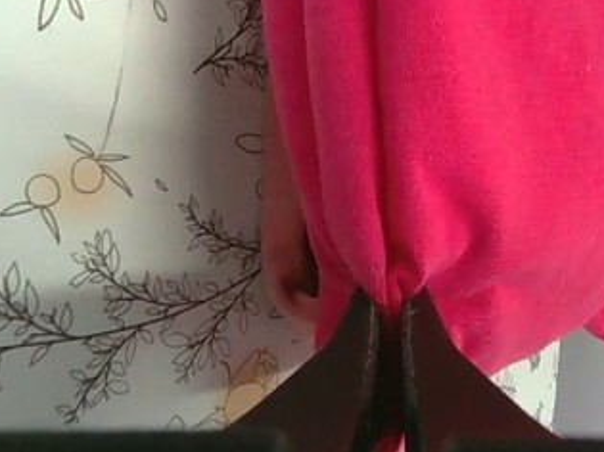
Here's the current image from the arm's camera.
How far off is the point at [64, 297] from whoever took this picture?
Roughly 14.0 cm.

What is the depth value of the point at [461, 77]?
It's about 13.7 cm away.

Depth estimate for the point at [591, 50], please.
16.2 cm, roughly.

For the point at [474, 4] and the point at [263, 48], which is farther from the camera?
The point at [263, 48] is further.

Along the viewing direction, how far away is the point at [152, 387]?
15.7 cm.

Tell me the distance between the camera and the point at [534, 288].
16.4 cm.

